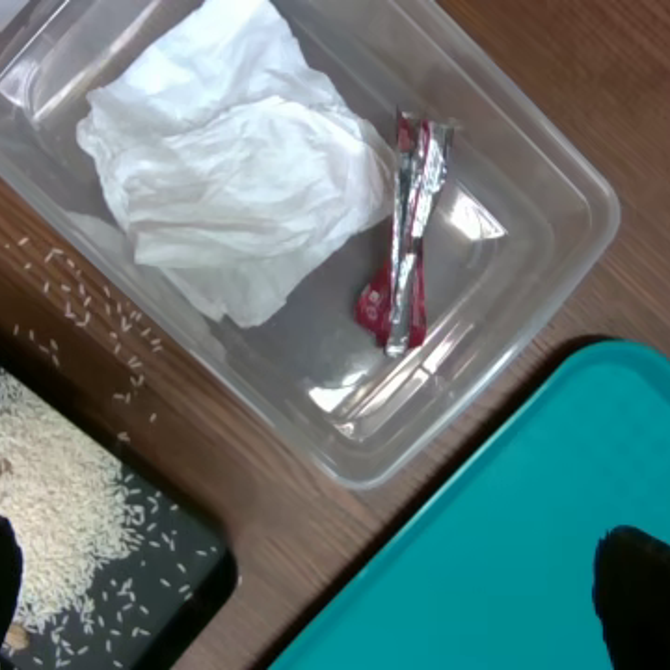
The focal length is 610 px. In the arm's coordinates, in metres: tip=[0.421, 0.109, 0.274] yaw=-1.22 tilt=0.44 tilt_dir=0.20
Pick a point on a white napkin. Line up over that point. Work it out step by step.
White napkin: pixel (244, 168)
Going straight down, the gripper lands at: (278, 381)
Offset right in the image ≈ -0.020 m
Offset up in the image ≈ 0.119 m
Image right, in the arm's axes = (cos(yaw), sin(yaw)) = (cos(-1.22), sin(-1.22)) = (0.344, -0.939)
Image up, in the arm's axes = (-sin(yaw), cos(yaw)) = (0.939, 0.344)
Move = offset right × image right + offset up × image up = -0.020 × (0.344, -0.939) + 0.119 × (0.939, 0.344) = (0.105, 0.060) m
Goal = tip + move = (0.421, 0.109) + (0.105, 0.060) = (0.526, 0.169) m
Length of the move = √(0.105² + 0.060²) = 0.121 m
Lined up before the move (within 0.02 m)? 0.121 ≥ 0.02, so no
